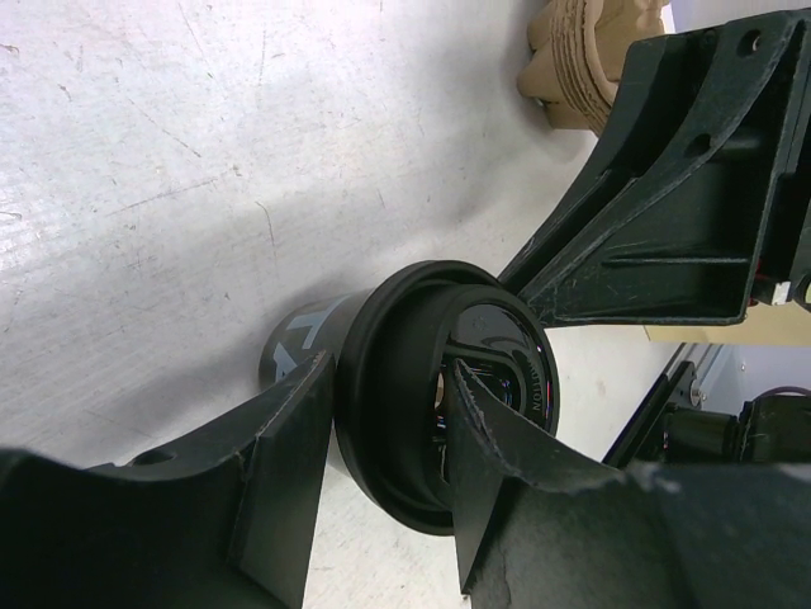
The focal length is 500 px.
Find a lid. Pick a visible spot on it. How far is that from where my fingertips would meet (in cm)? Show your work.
Where the fingertips would meet: pixel (385, 368), depth ~ 14.9 cm
Lid: pixel (406, 419), depth ~ 13.3 cm
Forward = object depth - fingertip depth = 13.3 - 14.9 = -1.6 cm
Right of the fingertips ~ 0.6 cm
Down from the fingertips ~ 1.2 cm
Straight-line distance = sqrt(forward**2 + right**2 + down**2) = sqrt((-1.6)**2 + 0.6**2 + 1.2**2) = 2.1 cm
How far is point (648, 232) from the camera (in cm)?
17.3
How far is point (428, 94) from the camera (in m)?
0.287
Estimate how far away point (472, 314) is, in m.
0.153
